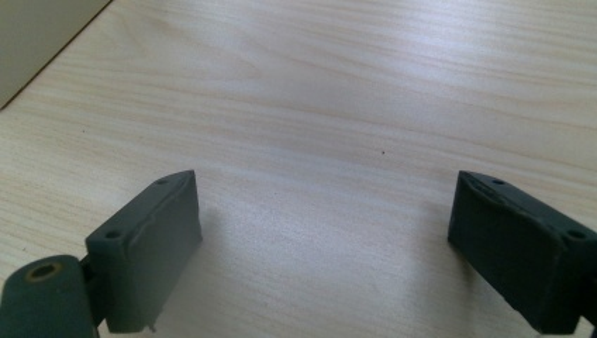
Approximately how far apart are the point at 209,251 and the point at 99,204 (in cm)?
5.5

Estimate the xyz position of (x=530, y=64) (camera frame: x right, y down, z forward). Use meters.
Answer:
(0.122, -0.055, 0.160)

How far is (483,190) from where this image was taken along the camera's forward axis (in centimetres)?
8.3

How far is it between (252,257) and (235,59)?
0.354ft

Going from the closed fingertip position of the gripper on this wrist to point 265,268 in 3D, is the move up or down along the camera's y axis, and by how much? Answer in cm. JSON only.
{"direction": "down", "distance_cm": 3.2}

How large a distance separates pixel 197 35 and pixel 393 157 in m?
0.13

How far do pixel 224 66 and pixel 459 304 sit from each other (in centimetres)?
15.6

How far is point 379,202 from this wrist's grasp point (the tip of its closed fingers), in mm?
32

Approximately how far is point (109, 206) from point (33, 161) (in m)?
0.05

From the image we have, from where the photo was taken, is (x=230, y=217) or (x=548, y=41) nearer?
(x=230, y=217)

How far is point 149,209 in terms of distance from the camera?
7.3cm

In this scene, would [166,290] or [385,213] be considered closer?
[166,290]

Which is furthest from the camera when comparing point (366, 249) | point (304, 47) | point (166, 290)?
point (304, 47)

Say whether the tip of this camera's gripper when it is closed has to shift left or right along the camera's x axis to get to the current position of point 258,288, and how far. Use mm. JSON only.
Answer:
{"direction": "left", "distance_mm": 24}

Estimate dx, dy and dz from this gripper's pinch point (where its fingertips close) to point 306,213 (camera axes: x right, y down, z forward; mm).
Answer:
(-5, 12, 17)

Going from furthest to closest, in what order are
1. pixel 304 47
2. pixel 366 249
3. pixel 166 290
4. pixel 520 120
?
1. pixel 304 47
2. pixel 520 120
3. pixel 366 249
4. pixel 166 290

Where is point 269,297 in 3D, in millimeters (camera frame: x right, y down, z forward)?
(-11, 49, 115)

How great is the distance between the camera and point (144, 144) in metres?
0.15

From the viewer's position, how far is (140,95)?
0.16m

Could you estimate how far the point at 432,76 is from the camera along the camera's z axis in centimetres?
15.8

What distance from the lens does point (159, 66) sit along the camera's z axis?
0.17 m

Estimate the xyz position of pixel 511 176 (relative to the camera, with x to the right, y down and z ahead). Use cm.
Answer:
(9.3, 0.4, 13.2)

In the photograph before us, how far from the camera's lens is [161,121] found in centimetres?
15.3

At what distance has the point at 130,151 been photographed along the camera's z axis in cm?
14.7

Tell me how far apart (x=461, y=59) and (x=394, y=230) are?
0.10 m

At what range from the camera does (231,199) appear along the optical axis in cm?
13.3

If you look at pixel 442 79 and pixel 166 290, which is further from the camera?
pixel 442 79
